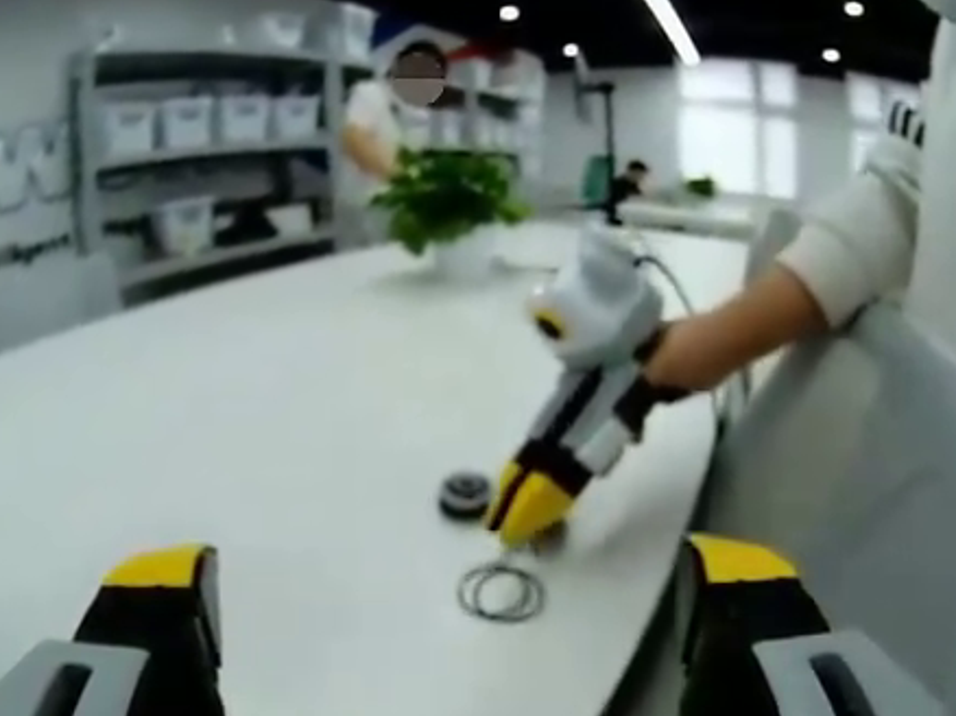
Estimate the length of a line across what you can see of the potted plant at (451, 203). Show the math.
Physical span ≈ 27.2 cm
Opposite edges: (418, 257), (483, 153)
Span in the image = sqrt((483 - 418)^2 + (257 - 153)^2) = 123 px
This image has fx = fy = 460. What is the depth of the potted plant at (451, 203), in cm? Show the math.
Depth = focal length * physical span / span in the image = 460 * 27.2 / 123 = 101.7 cm
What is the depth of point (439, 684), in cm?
19.4
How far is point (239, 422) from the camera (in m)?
0.47
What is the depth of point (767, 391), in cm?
33.9
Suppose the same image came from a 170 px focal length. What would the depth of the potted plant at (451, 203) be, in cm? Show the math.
Depth = focal length * physical span / span in the image = 170 * 27.2 / 123 = 37.6 cm
